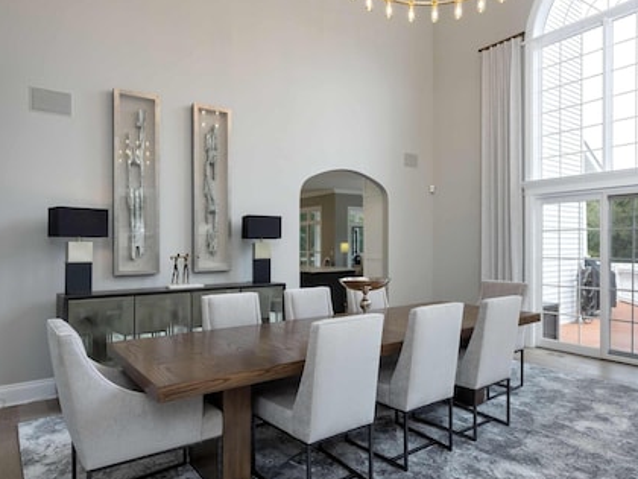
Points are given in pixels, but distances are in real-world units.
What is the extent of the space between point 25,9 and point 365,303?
385cm

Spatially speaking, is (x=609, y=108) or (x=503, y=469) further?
(x=609, y=108)

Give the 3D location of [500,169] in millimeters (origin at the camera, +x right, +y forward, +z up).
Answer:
(2384, 6075, 917)

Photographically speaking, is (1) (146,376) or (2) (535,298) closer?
(1) (146,376)

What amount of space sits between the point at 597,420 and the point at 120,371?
3.26m

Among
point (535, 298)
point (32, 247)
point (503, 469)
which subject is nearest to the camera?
point (503, 469)

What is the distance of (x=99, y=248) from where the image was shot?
15.7ft

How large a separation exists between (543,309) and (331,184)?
770cm

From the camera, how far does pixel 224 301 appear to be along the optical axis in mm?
3836

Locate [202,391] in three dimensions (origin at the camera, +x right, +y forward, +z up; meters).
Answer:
(-0.49, 2.19, -0.66)

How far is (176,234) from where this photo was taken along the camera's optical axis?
516 cm

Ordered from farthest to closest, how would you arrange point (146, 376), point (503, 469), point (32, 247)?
point (32, 247) > point (503, 469) > point (146, 376)

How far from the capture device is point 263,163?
5699 mm

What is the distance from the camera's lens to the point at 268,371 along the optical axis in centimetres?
239

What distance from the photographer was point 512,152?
595 centimetres

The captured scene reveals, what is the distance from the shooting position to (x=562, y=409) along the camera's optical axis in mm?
3583

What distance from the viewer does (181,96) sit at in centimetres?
520

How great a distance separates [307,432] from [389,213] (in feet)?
15.6

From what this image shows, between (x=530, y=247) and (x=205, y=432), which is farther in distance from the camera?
(x=530, y=247)

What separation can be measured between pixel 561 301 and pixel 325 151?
3.49 m

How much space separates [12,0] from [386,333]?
4185mm

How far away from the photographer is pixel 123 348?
9.50 feet

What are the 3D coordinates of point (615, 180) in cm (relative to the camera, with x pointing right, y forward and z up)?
(326, 492, 65)
